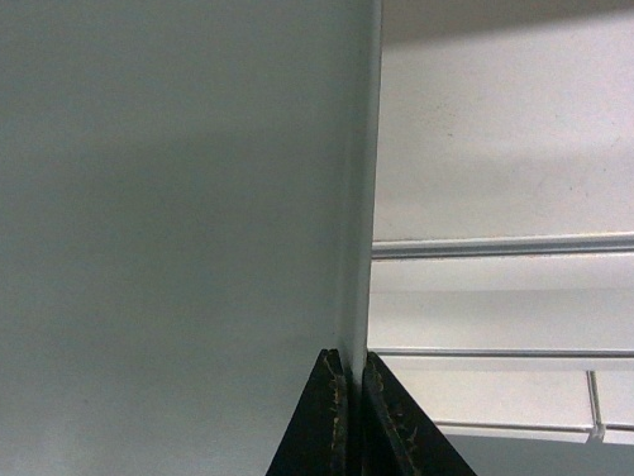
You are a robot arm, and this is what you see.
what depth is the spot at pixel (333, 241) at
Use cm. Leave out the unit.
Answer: 11.5
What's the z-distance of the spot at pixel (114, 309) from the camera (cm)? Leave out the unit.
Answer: 12.5
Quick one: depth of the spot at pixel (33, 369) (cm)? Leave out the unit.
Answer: 12.5
